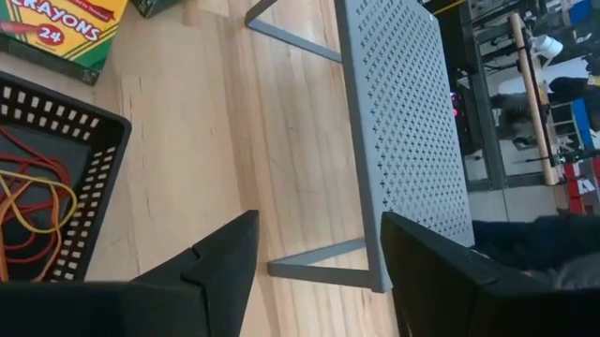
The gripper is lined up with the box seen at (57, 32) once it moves 0.194 m to the left and 0.075 m up.
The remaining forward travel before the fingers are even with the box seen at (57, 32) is 0.154 m.
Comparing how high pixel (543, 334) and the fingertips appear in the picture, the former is lower.
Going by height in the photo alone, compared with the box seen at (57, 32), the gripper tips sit lower.
